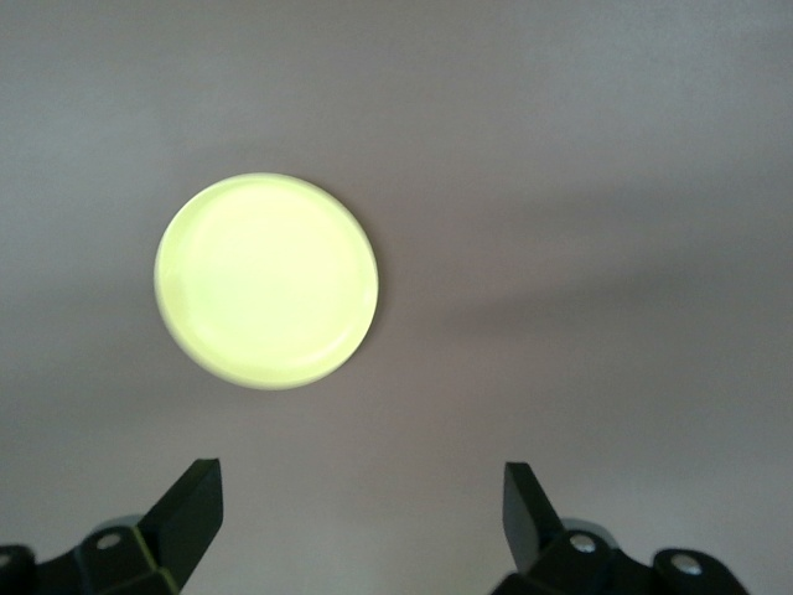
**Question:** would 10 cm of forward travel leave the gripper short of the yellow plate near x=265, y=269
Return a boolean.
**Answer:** true

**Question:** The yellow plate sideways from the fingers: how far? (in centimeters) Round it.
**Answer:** Approximately 10 cm left.

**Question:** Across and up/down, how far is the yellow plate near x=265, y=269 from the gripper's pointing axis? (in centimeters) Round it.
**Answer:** Move 10 cm left and 6 cm up.

